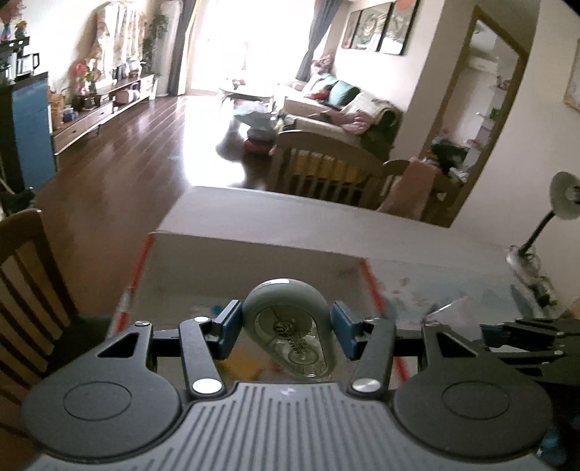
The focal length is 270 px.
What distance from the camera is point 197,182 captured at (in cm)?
205.5

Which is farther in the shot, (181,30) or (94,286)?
(181,30)

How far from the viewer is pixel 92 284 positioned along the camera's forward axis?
1133 mm

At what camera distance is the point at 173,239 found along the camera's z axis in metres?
0.31

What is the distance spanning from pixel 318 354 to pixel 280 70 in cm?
490.3

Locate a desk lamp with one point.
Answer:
(554, 209)

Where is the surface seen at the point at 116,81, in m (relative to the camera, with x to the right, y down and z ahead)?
(-2.175, -2.038, 2.494)

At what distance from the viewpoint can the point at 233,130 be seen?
3.06m

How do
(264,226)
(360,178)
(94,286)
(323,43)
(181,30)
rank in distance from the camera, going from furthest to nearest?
(323,43) > (181,30) > (360,178) > (94,286) > (264,226)

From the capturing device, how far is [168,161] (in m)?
2.21

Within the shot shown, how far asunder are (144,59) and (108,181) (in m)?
2.63

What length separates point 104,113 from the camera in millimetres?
2202

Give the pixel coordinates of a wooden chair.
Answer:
(28, 275)

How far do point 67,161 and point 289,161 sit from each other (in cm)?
208.2

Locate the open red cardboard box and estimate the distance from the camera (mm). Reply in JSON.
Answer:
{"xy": [253, 250], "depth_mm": 337}

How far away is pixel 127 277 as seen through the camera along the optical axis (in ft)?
4.09

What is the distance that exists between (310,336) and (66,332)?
2.403 feet

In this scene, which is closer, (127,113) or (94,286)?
(94,286)

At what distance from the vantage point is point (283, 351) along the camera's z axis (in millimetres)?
150

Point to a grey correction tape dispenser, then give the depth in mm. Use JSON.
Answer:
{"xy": [290, 328], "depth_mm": 149}

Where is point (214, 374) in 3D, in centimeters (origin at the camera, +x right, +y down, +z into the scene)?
(-2.0, 3.6, 6.6)
